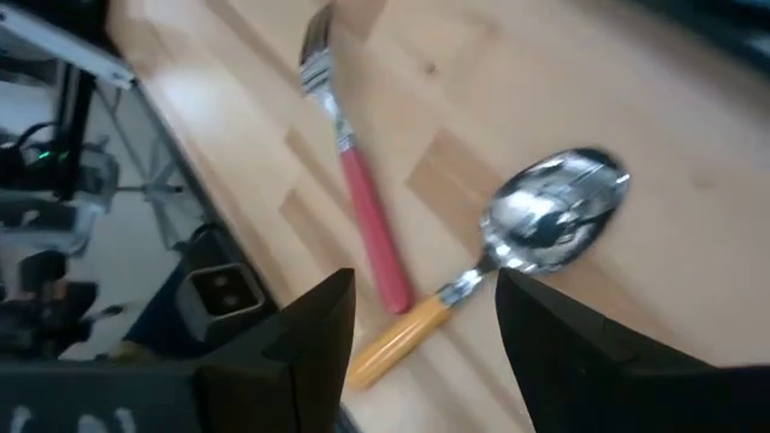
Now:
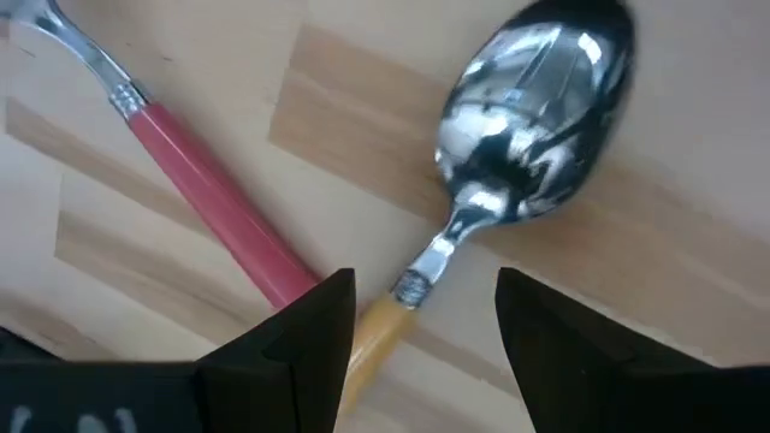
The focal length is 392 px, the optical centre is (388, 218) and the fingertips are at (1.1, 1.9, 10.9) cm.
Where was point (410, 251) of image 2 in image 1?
[456, 272]
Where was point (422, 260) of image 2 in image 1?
[461, 280]
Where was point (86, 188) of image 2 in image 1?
[308, 181]
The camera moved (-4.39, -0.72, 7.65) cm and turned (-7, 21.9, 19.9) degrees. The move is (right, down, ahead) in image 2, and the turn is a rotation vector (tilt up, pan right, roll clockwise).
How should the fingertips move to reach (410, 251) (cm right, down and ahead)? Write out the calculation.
Same point in image 1: (456, 272)
Lens distortion: small
Without the rotation = (456, 272) rotated by (7, -21.9, -19.9) degrees = (313, 224)
Parallax in x = 313 - 410 = -97 px
Pixels from centre = 313 - 388 = -75 px
Depth = (focal length × move right - pixels from centre × move ahead) / parallax = (392 × (-4.39) - (-75) × 7.65) / (-97) = (-1720.88 - (-573.75)) / (-97) = -1147.13 / (-97) = 11.8 cm
Right of the camera = (x - centre x) × depth / focal length = (410 - 388) × 11.8 / 392 = 0.7 cm
Down from the camera = (y - centre y) × depth / focal length = (251 - 218) × 11.8 / 392 = 1.0 cm
Offset = (right, down, depth) - fingertips = (0.7, 1.0, 11.8) - (1.1, 1.9, 10.9) = (-0.4, -0.9, 0.9) cm
Between the fingers? maybe
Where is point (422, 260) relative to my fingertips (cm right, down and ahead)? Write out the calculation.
Same point in image 1: (461, 280)
Lens distortion: small
Without the rotation = (461, 280) rotated by (7, -21.9, -19.9) degrees = (321, 230)
Parallax in x = 321 - 422 = -101 px
Pixels from centre = 321 - 388 = -67 px
Depth = (focal length × move right - pixels from centre × move ahead) / parallax = (392 × (-4.39) - (-67) × 7.65) / (-101) = (-1720.88 - (-512.55)) / (-101) = -1208.33 / (-101) = 12.0 cm
Right of the camera = (x - centre x) × depth / focal length = (422 - 388) × 12.0 / 392 = 1.0 cm
Down from the camera = (y - centre y) × depth / focal length = (260 - 218) × 12.0 / 392 = 1.3 cm
Offset = (right, down, depth) - fingertips = (1.0, 1.3, 12.0) - (1.1, 1.9, 10.9) = (-0.1, -0.6, 1.1) cm
Between the fingers? maybe
